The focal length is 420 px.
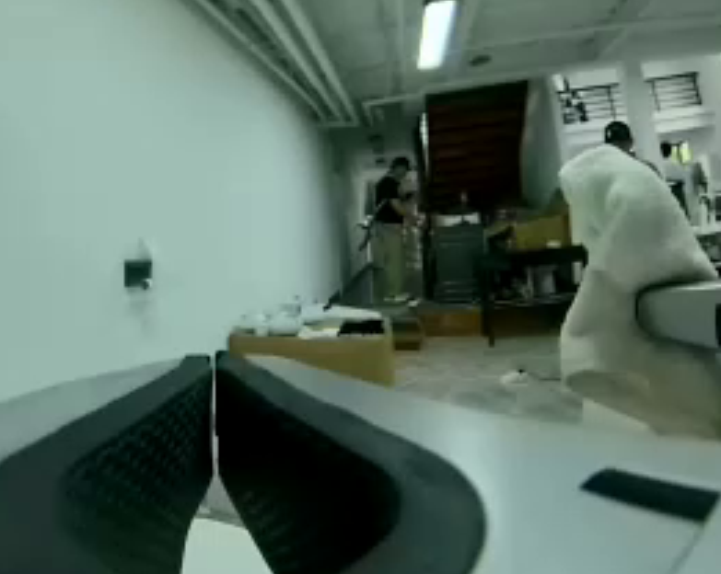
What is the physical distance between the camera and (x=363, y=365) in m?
2.21

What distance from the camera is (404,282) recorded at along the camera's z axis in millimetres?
5472

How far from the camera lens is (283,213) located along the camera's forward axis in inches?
130.52

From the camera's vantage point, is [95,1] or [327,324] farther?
[327,324]

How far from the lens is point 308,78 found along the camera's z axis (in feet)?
11.34

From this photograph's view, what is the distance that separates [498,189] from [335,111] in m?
2.45

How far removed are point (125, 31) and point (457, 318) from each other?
13.859 feet

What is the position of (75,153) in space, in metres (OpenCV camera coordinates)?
(-0.873, -0.385, 1.053)

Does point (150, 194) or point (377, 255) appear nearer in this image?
point (150, 194)

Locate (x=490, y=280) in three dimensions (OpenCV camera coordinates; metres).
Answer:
(1.333, -0.042, 4.636)

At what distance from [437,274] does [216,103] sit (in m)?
3.33

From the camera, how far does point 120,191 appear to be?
4.268ft

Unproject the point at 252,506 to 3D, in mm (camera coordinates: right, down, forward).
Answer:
(-24, 58, 108)

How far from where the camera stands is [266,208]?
2904 mm

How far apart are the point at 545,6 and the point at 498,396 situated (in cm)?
299.6

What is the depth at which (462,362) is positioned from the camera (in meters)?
3.88

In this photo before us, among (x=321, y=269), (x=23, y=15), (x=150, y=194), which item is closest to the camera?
(x=23, y=15)

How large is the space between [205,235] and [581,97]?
4.47 meters

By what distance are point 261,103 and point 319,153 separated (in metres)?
1.98

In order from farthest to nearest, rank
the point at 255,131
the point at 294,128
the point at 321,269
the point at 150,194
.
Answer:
the point at 321,269, the point at 294,128, the point at 255,131, the point at 150,194

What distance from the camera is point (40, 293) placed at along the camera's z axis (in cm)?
97.4

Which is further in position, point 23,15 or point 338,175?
point 338,175

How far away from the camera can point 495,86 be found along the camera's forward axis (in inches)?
190.65
